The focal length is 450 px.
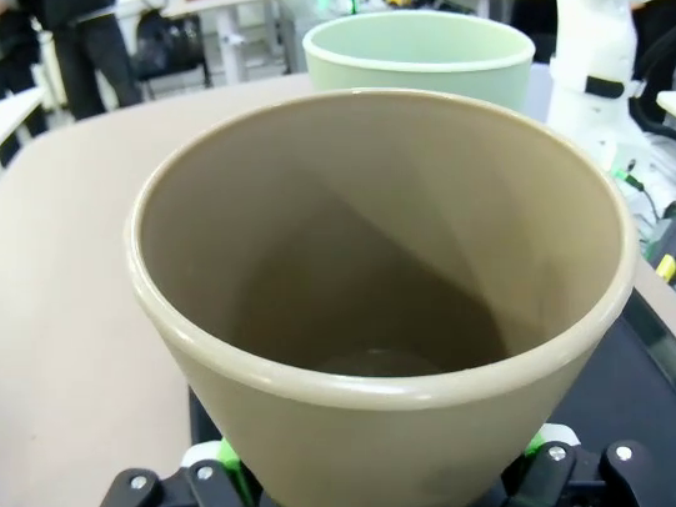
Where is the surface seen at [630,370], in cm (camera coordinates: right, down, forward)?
(16.3, 6.6, 21.3)

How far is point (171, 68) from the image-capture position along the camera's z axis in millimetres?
2340

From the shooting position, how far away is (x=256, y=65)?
2983 mm

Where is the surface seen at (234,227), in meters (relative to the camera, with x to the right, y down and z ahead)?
(-0.025, -0.006, 0.108)

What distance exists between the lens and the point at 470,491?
80 millimetres

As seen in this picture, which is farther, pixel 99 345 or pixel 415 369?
pixel 99 345

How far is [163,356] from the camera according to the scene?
24.9cm

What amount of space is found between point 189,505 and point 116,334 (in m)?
0.208

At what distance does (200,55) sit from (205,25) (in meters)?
0.408

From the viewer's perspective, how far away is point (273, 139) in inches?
4.22

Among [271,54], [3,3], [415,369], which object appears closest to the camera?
[415,369]

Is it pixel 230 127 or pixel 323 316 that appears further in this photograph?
pixel 323 316

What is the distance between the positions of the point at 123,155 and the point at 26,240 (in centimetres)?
15.0

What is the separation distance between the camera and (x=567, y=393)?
0.680 feet

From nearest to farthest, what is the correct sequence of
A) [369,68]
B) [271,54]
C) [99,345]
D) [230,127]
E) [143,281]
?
[143,281]
[230,127]
[369,68]
[99,345]
[271,54]

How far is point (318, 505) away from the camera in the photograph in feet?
0.271

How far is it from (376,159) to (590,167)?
5.5 cm

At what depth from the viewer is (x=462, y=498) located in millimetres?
83

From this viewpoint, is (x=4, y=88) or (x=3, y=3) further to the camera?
(x=4, y=88)

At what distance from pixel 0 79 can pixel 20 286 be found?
84.56 inches

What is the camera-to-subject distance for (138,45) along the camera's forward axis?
2332 mm

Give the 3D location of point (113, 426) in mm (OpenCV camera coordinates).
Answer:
(-121, 93, 212)

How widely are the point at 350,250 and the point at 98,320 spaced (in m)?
0.220
